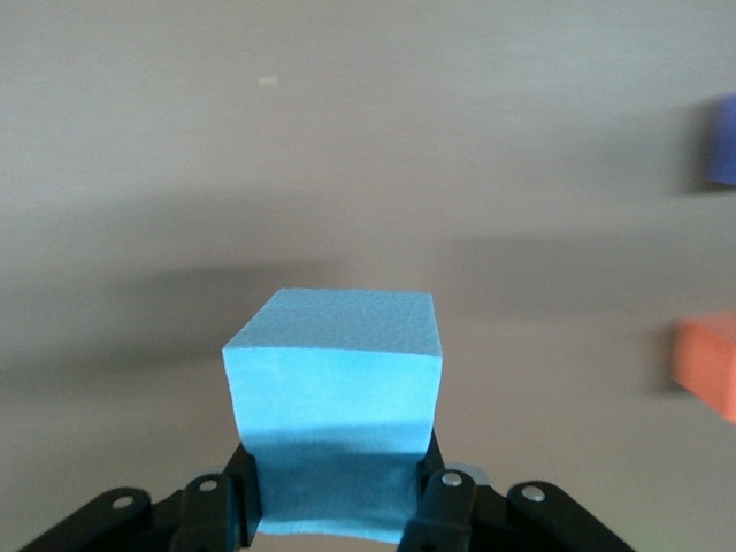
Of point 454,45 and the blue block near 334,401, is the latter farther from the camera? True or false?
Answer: False.
